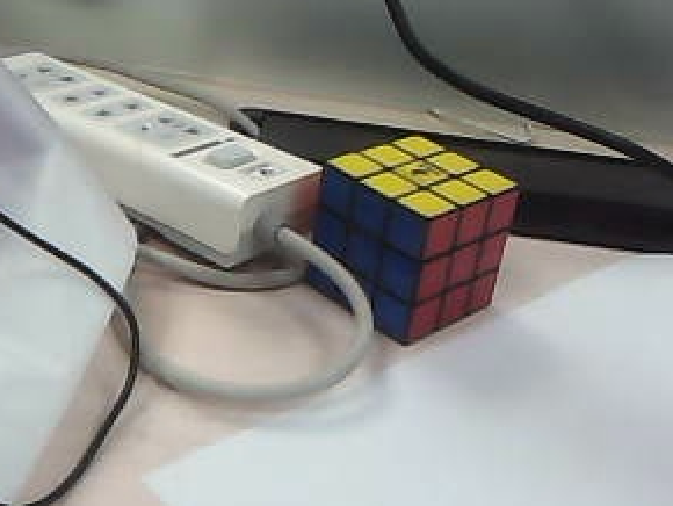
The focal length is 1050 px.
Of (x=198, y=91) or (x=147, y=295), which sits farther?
(x=198, y=91)

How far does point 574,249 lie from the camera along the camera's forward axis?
50.7 cm

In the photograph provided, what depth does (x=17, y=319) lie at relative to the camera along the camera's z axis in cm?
34.5

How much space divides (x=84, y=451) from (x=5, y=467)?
0.038m

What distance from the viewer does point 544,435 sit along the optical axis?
0.379 meters

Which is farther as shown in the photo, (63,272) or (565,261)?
(565,261)

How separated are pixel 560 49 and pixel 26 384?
16.12 inches

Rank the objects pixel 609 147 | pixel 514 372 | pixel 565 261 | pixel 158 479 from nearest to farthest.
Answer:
pixel 158 479 < pixel 514 372 < pixel 565 261 < pixel 609 147

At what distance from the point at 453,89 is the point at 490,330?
0.796ft

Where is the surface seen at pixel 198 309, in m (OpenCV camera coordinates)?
(-0.055, 0.023, 0.419)

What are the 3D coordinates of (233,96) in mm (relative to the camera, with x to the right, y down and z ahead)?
(-62, -94, 628)

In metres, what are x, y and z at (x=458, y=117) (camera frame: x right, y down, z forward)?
(0.073, -0.082, 0.642)

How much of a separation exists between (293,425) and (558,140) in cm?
33.1

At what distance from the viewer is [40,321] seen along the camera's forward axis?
34.6 cm

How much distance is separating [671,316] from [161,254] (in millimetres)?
221

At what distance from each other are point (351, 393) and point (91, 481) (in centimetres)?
10.3

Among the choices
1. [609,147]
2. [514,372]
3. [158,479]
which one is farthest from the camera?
[609,147]

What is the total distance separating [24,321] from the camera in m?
0.345

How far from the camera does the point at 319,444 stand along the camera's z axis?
356mm

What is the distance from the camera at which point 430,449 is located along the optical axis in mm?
362

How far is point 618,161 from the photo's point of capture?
60.0cm

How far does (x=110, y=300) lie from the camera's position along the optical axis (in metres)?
0.357

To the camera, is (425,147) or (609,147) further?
(609,147)
